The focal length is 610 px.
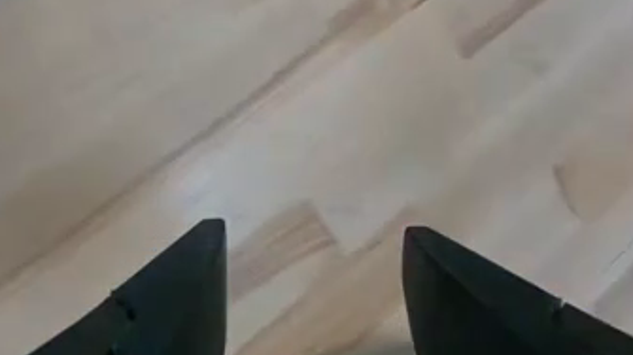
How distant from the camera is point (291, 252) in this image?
0.336m

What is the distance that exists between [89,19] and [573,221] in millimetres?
333

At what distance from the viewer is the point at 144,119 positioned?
0.984ft

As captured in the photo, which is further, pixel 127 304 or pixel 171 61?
pixel 171 61

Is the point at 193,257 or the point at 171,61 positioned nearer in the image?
the point at 193,257

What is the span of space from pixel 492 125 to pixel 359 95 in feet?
0.320

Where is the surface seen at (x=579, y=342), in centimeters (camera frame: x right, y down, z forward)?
(2.8, 1.8, 6.9)

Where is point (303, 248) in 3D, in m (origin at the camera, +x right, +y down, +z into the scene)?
(-0.008, 0.038, 0.339)

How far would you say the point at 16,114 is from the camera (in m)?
0.273

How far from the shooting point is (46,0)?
27.8 centimetres

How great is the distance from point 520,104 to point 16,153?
1.002 feet

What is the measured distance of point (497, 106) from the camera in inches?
15.73

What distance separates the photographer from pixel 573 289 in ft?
1.402

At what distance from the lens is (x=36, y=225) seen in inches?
10.93

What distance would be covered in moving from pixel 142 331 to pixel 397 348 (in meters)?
0.299

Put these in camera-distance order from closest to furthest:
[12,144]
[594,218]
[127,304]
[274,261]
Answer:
1. [127,304]
2. [12,144]
3. [274,261]
4. [594,218]

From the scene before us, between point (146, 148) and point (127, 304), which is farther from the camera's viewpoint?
point (146, 148)

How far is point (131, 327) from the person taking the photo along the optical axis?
67mm

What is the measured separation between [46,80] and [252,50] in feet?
0.350

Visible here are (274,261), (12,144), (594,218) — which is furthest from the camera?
(594,218)

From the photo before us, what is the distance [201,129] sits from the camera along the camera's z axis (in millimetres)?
312

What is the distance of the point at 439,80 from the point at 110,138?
0.200 metres

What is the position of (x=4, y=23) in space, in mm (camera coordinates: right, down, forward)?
(-145, -72, 270)
